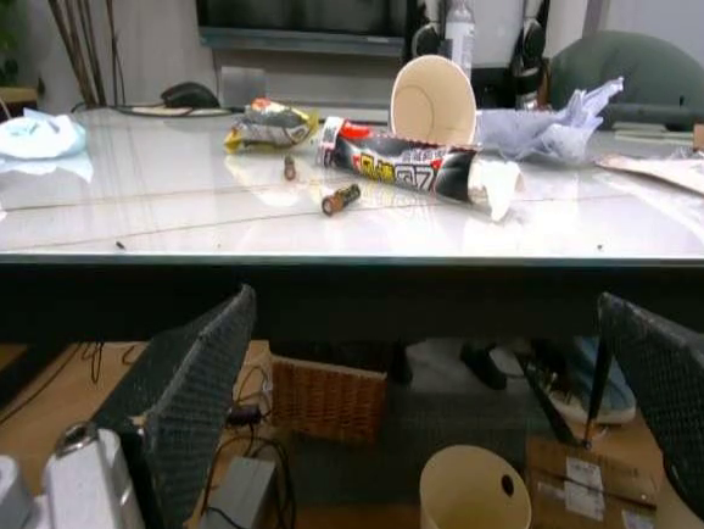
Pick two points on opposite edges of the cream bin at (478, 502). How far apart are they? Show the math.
True size ≈ 23.1 cm
Edges: (420, 502), (530, 502)
Size in the image = 530 - 420 = 110 px
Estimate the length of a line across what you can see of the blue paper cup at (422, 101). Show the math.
True size ≈ 8.8 cm
Edges: (391, 101), (475, 101)
Size in the image = 475 - 391 = 84 px
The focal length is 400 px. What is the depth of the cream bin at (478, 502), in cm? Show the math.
Depth = focal length × true size / size in the image = 400 × 23.1 / 110 = 84.0 cm
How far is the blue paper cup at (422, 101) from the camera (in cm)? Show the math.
Depth = focal length × true size / size in the image = 400 × 8.8 / 84 = 41.9 cm
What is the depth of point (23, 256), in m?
0.210
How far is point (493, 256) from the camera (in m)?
0.233
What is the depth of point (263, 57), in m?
2.393
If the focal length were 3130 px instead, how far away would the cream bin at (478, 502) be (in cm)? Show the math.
Depth = focal length × true size / size in the image = 3130 × 23.1 / 110 = 657.3 cm
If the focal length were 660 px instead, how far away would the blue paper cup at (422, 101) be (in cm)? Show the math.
Depth = focal length × true size / size in the image = 660 × 8.8 / 84 = 69.1 cm
